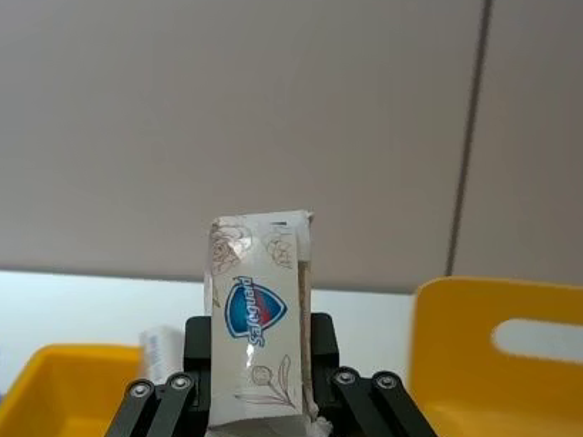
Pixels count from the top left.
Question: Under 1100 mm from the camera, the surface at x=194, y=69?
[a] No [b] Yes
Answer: b

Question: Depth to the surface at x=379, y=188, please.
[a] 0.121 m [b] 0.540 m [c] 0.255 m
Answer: b

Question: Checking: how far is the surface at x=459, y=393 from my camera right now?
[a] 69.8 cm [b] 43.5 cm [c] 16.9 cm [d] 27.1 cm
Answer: b

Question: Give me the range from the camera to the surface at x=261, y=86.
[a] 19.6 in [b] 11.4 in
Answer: a

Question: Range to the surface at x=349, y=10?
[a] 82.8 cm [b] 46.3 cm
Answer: b

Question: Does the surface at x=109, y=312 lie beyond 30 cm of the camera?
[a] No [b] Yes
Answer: b

